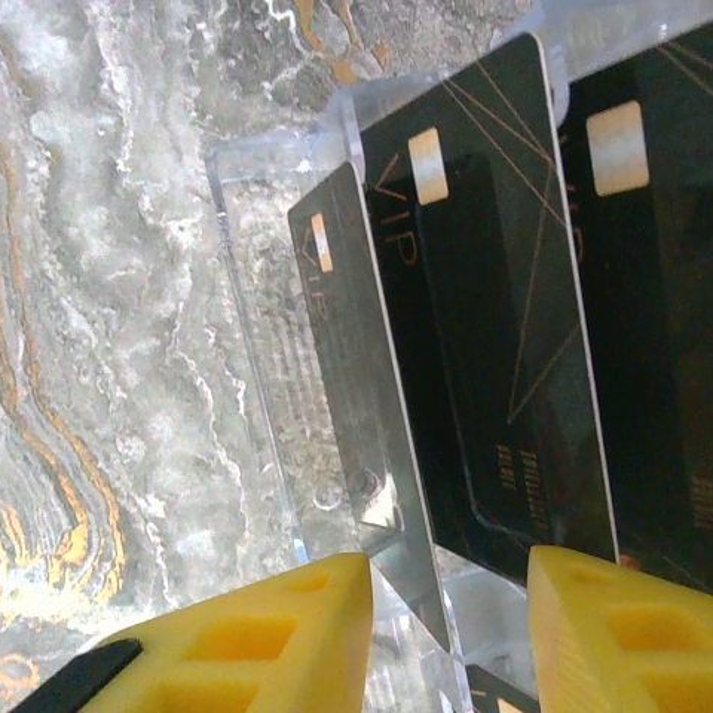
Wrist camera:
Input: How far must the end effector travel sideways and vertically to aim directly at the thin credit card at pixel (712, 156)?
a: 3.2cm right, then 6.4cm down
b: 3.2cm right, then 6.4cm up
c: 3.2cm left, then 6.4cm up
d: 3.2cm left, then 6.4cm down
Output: b
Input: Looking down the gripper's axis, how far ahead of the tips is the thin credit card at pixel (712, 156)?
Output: 0.6cm
